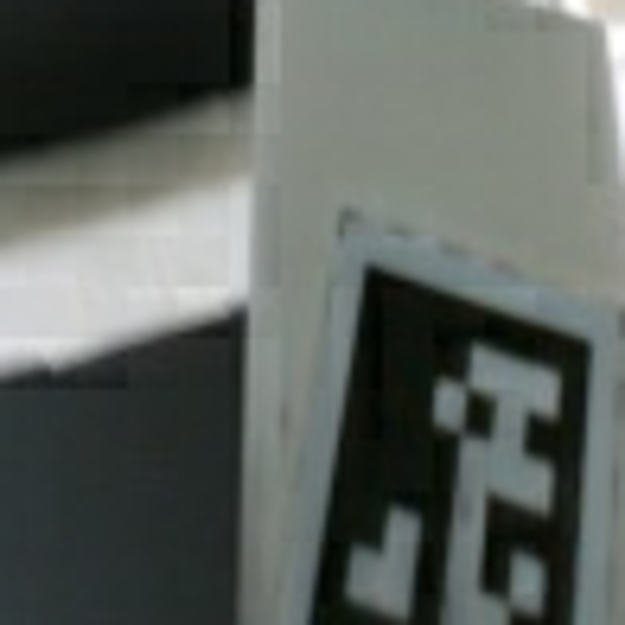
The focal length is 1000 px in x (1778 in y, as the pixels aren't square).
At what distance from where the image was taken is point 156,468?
1.075 ft

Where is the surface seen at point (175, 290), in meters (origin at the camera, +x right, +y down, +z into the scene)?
(-0.036, -0.003, 0.268)

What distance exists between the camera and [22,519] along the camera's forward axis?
34.0 centimetres

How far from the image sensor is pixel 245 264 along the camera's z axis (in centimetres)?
26.3

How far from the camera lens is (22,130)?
293 mm

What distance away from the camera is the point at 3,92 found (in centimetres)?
29.0

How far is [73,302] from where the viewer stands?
0.895ft

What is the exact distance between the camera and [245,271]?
264 millimetres

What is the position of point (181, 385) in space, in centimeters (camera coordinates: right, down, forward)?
(-4.0, 1.3, 31.6)

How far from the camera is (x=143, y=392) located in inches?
12.52

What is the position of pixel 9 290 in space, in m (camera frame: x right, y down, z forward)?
(-0.080, -0.004, 0.274)

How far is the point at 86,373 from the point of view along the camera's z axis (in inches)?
12.51
